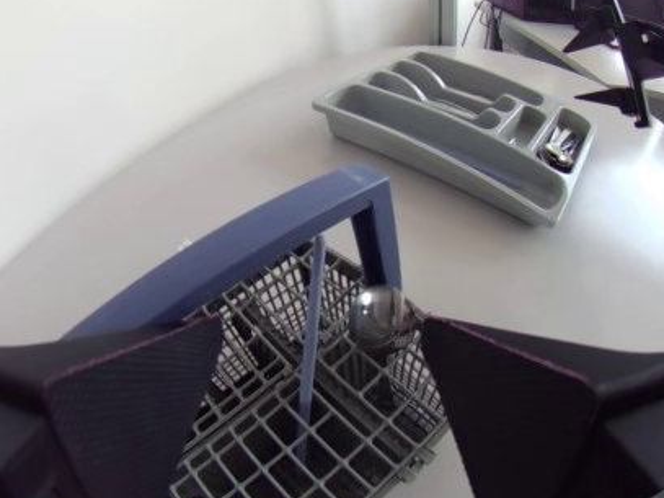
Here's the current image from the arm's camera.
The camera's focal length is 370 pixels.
Depth of the point at 113,448 from the viewer? (in cm) 5.2 cm.
Tell me the distance from the viewpoint to the steel spoon bowl at pixel 384,312. (in cm) 16.1 cm.
Which of the two, the point at 415,247 or the thin blue handle at pixel 310,350, is further from the camera? The point at 415,247.
Work out which of the point at 273,453 and the point at 498,426 is closer to the camera. The point at 498,426.
Which of the point at 203,484 and the point at 77,46 is the camera farther from? The point at 77,46.
